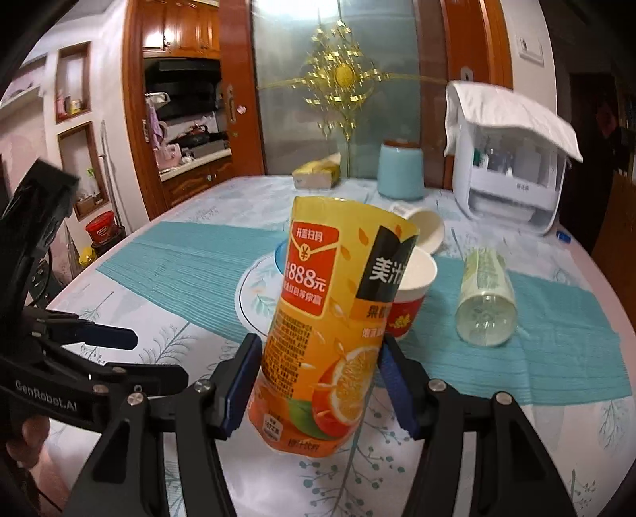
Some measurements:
How wide does the hand have to open to take the orange juice bottle-shaped cup at <348, 250>?

Looks like 4.8 centimetres.

Which lies at a shorter distance from the camera: the red paper cup at <420, 273> or the orange juice bottle-shaped cup at <348, 250>?

Pretty sure it's the orange juice bottle-shaped cup.

distance camera the white appliance

Maybe 32.2 centimetres.

How far off is the red paper cup at <420, 273> from the orange juice bottle-shaped cup at <348, 250>?

About 11.9 centimetres, straight-line.

